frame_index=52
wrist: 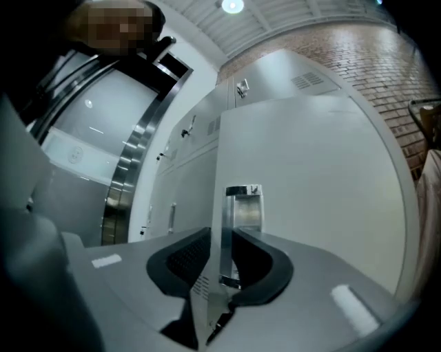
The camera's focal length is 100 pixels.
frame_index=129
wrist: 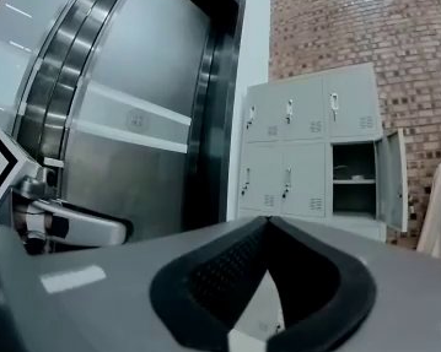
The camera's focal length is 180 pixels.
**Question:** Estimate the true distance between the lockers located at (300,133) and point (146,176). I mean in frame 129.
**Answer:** Estimated: 0.916 metres.

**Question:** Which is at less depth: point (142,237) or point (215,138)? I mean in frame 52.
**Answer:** The closer one is point (215,138).

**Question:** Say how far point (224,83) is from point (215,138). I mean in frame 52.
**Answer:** Around 0.389 metres.

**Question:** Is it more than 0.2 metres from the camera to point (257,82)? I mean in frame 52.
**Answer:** yes

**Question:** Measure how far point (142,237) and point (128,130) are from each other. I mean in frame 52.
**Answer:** About 0.849 metres apart.

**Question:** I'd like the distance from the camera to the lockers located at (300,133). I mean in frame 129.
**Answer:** I'd say 1.008 metres.

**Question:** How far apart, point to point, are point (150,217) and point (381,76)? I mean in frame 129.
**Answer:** It comes to 1.877 metres.

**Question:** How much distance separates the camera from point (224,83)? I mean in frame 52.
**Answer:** I'd estimate 0.430 metres.

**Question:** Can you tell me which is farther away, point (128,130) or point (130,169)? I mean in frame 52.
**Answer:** point (128,130)

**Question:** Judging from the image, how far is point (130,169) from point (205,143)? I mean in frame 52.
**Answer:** Just about 0.537 metres.

